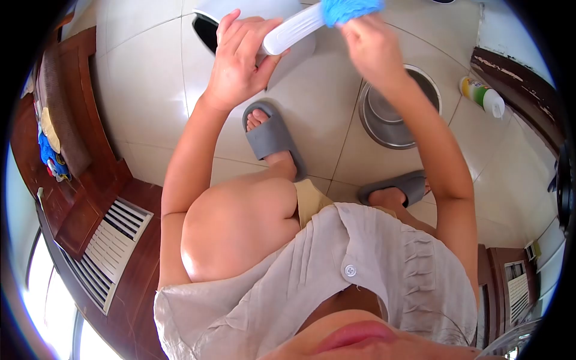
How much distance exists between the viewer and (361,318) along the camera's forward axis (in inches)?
3.50

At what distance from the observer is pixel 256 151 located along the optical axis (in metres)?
0.484

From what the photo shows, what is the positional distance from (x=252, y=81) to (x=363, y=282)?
25.1 centimetres

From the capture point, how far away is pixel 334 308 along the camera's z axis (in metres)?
0.189

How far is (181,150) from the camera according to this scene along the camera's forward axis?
23.4cm

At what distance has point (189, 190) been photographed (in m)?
0.246

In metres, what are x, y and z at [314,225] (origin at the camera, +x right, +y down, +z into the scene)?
(0.025, 0.041, 0.190)

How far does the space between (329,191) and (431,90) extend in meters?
0.443

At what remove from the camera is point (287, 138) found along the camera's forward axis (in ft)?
1.606

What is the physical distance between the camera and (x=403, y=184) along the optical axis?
19.58 inches

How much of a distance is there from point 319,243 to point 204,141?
0.201m

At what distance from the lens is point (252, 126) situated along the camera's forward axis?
476 mm

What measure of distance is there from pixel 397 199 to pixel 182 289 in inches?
21.83

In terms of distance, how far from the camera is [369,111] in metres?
0.391

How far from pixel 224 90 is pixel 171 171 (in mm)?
149

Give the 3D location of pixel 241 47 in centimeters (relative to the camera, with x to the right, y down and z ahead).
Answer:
(-5.2, -15.0, 15.1)

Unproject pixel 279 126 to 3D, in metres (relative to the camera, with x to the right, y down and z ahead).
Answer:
(-0.027, -0.160, 0.466)
